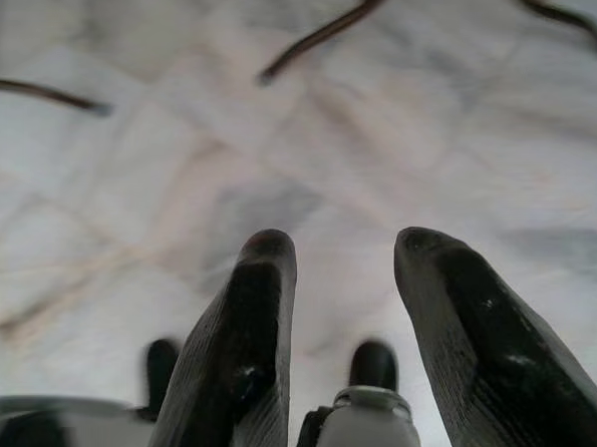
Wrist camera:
What is the depth value of the point at x=261, y=35, in centimetres? Round it. Don't use digits.
eighty-three centimetres

What is the depth value of the point at x=311, y=12, in centimetres? Round it. Don't use digits.
eighty-three centimetres

What is the depth value of the point at x=9, y=341, in centimetres? Round it. Don't use digits.
seventy-one centimetres

What is the depth value of the point at x=99, y=162, in centimetres? Round it. Don't use digits.
eighty centimetres

